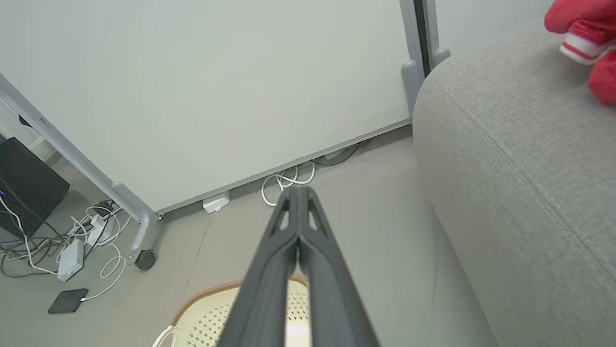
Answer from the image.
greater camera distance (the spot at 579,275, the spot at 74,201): The spot at 74,201
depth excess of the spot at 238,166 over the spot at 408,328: 38.1 centimetres
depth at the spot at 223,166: 85.5 centimetres
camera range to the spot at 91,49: 61.6 centimetres
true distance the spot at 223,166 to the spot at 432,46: 66.4 centimetres
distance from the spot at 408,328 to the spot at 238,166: 62.6 centimetres
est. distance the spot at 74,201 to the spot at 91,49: 156.5 centimetres
